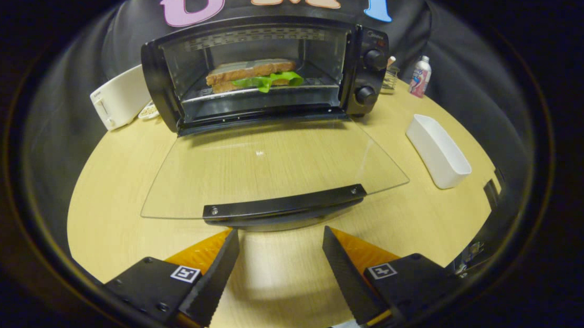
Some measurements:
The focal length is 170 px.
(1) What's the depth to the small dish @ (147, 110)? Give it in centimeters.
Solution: 28.7 centimeters
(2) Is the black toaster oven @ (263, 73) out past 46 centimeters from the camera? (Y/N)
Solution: N
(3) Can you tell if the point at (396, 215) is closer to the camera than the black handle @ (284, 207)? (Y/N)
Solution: N
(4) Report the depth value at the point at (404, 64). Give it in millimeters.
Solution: 614 millimeters
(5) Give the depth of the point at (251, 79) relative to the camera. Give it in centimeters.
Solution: 19.3 centimeters
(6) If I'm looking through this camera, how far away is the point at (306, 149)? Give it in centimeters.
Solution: 22.8 centimeters
